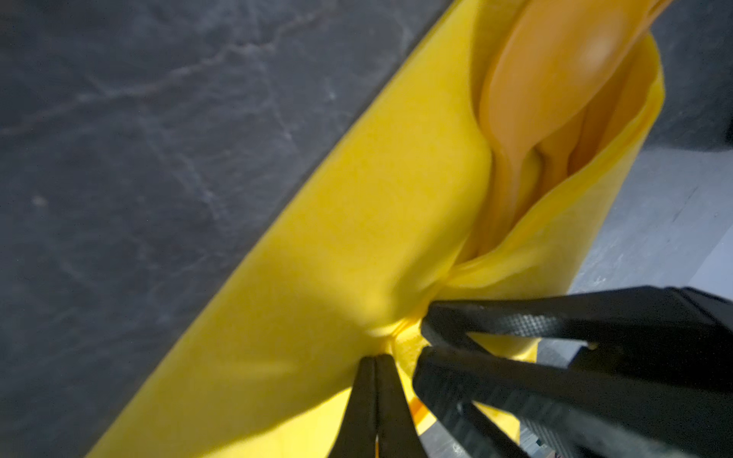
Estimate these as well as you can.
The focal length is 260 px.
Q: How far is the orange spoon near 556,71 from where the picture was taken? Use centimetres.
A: ~7 centimetres.
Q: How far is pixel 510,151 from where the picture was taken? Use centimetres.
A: ~7 centimetres.
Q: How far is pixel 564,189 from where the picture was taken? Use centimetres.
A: ~8 centimetres.
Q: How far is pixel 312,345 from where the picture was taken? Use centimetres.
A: ~8 centimetres.
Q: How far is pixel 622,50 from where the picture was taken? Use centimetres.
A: ~7 centimetres.
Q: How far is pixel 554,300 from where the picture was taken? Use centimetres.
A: ~9 centimetres.
